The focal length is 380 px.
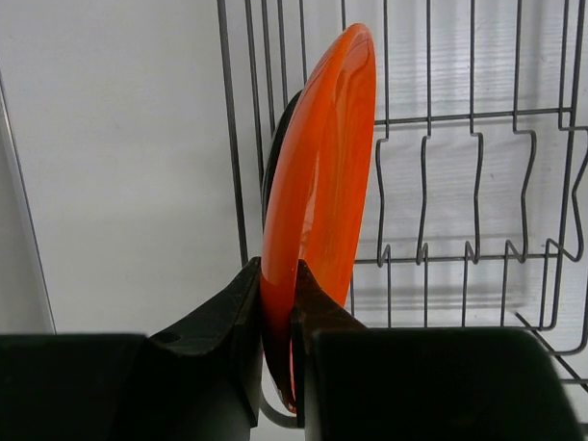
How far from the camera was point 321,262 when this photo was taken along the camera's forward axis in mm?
190

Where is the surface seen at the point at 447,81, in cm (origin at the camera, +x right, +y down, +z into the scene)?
(11.9, -10.8, 29.4)

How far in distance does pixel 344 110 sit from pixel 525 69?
0.198 metres

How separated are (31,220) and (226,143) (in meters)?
0.208

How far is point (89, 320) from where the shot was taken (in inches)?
14.46

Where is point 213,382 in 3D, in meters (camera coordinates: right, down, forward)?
(-0.011, 0.021, 0.049)

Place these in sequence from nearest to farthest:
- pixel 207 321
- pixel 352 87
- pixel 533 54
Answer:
1. pixel 207 321
2. pixel 352 87
3. pixel 533 54

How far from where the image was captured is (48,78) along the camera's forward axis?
32.6 centimetres

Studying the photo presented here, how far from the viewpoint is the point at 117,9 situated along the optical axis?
1.013ft

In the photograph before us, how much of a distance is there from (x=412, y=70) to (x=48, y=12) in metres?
0.306

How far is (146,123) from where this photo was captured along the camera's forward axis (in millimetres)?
325

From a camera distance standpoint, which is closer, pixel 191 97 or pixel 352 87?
pixel 352 87

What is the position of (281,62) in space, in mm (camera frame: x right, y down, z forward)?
(-10, -127, 303)

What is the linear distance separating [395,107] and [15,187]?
35.2 centimetres

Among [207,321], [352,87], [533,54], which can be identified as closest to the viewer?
[207,321]

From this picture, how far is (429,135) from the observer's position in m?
0.301

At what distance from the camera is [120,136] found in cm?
32.9

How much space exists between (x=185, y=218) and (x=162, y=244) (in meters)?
0.034

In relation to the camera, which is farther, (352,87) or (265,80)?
(265,80)

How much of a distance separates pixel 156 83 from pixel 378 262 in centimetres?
24.1

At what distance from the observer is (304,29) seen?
0.297 meters

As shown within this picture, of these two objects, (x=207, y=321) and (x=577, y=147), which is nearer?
(x=207, y=321)

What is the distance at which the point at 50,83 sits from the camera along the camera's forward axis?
326mm
